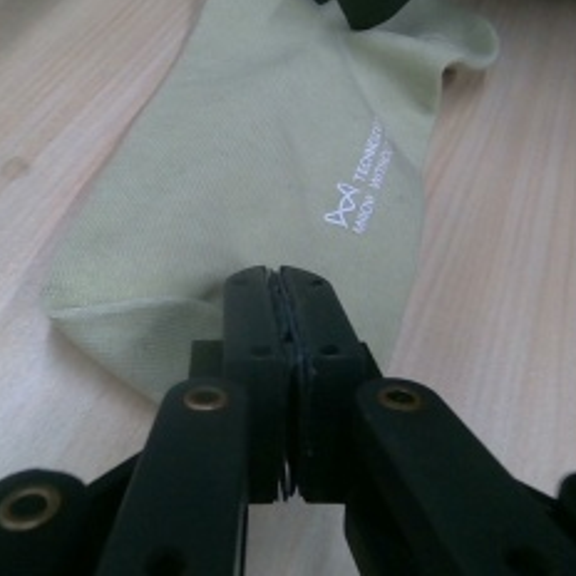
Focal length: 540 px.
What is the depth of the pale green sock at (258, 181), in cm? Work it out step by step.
Physical size ~ 7.9 cm
Endpoints: (126, 135), (419, 238)
Size in the image = sqrt((419 - 126)**2 + (238 - 135)**2) = 311 px
Depth = focal length * physical size / size in the image = 540 * 7.9 / 311 = 13.7 cm
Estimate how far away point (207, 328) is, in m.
0.095
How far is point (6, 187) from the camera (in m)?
0.119
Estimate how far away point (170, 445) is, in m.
0.059
